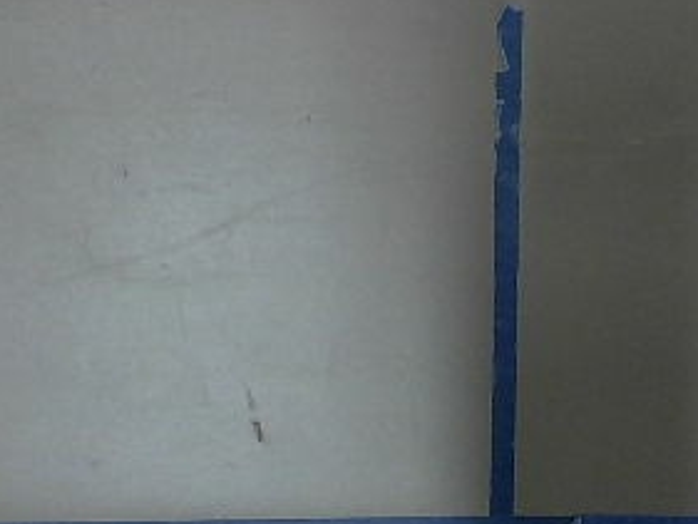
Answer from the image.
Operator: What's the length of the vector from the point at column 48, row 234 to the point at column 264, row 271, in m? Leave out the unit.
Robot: 0.087
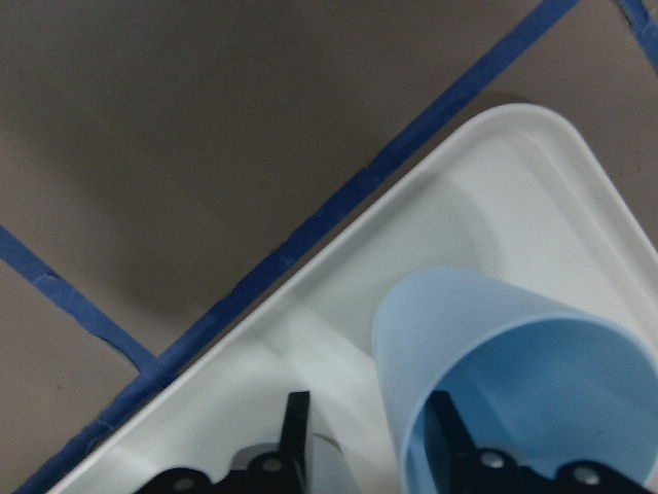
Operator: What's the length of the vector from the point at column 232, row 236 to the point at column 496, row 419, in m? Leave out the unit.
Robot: 0.124
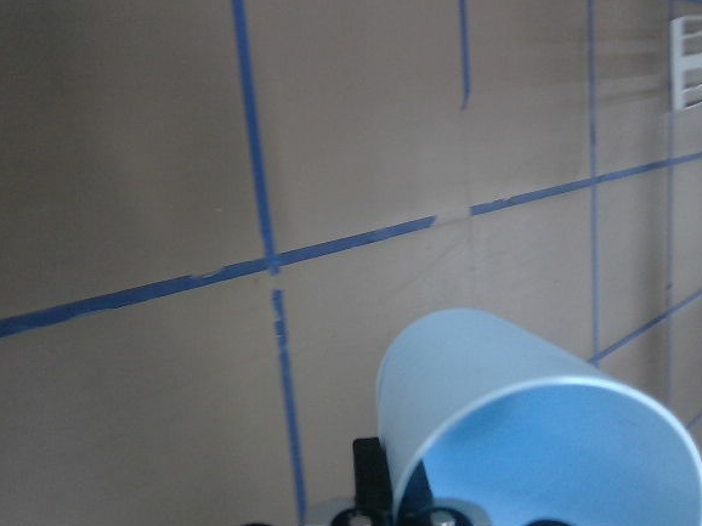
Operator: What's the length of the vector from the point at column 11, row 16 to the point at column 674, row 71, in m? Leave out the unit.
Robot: 0.880
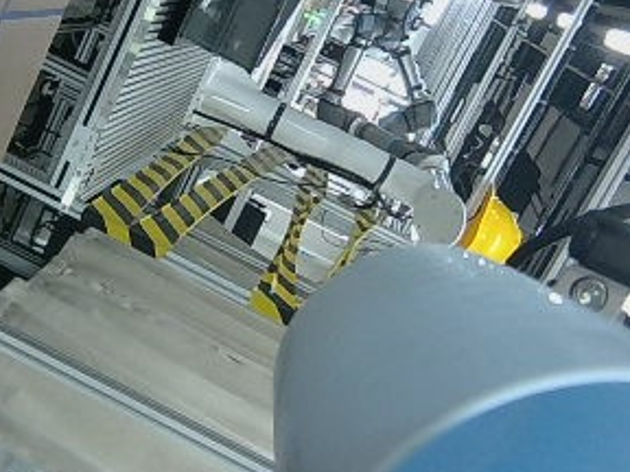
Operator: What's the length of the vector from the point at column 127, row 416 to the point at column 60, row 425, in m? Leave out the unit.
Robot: 0.892
